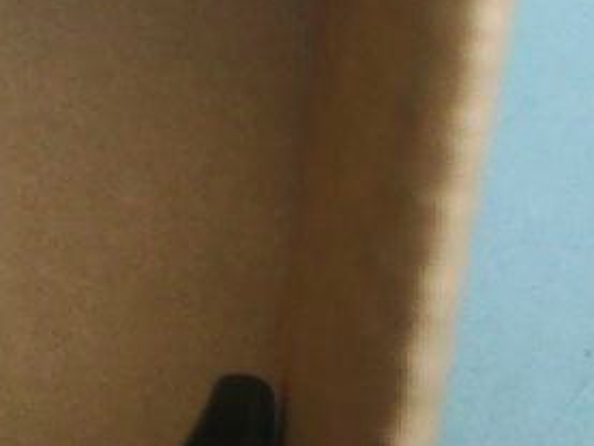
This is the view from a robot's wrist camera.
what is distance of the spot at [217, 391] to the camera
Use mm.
114 mm

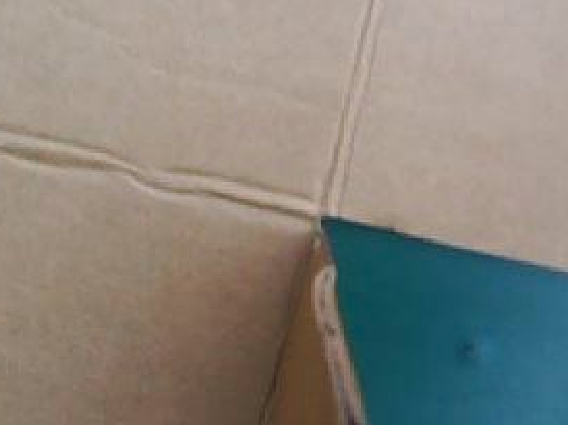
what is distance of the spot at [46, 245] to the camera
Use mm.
183 mm

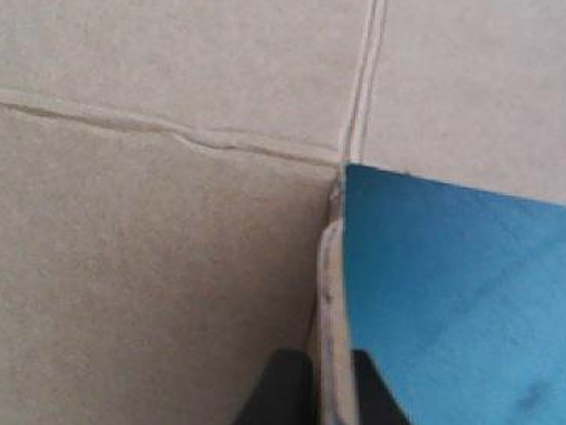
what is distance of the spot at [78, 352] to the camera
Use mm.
213 mm

